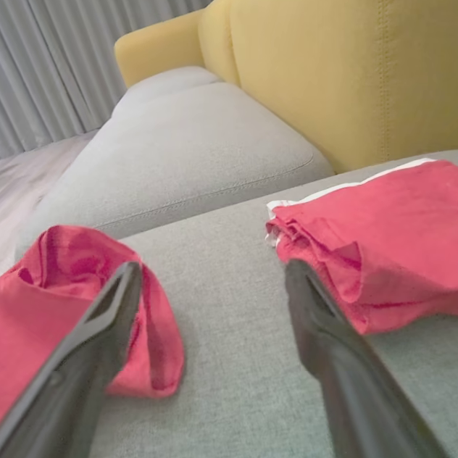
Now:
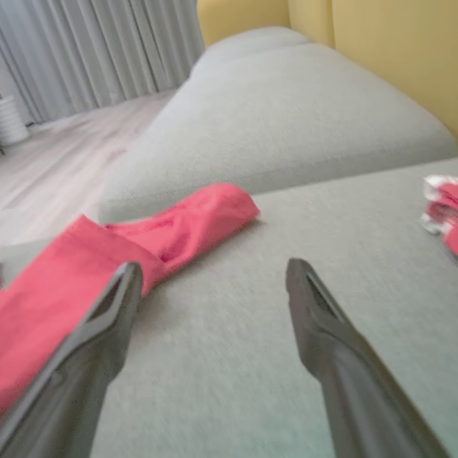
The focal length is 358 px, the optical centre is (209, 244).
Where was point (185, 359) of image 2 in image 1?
hidden
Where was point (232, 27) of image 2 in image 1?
[150, 69]
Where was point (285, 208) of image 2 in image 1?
[170, 238]
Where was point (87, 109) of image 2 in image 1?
[12, 153]
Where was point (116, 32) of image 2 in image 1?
[36, 77]
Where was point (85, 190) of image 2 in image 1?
[12, 236]
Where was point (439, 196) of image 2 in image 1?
[274, 217]
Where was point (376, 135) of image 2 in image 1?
[260, 165]
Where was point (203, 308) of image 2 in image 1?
hidden
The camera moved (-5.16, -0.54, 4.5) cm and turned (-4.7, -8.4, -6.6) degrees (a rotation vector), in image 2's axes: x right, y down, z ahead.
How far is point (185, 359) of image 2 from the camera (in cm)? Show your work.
Same point in image 1: hidden, so can't triangulate
Depth ≈ 19.4 cm
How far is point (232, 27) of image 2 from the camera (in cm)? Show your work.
Same point in image 1: (150, 69)
Lens distortion: small
With the camera's turn undone = (150, 69) rotated by (4.7, 8.4, 6.6) degrees = (224, 30)
Disparity in x = 224 − 232 = -8 px, too small to triangulate
Depth ≈ 244.7 cm
